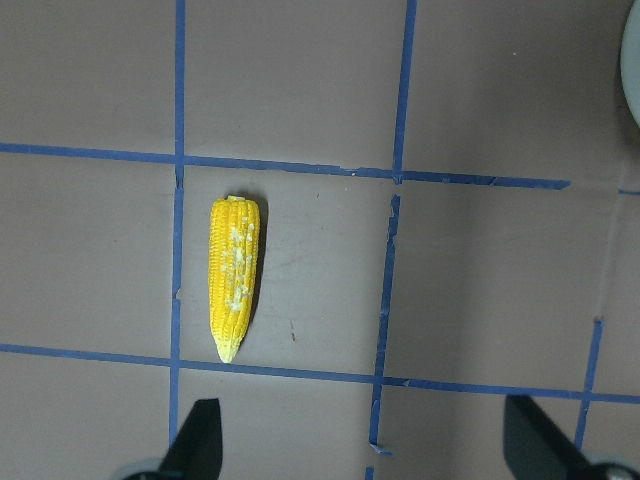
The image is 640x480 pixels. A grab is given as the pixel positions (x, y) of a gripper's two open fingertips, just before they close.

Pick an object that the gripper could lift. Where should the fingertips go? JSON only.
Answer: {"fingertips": [[203, 278], [265, 283]]}

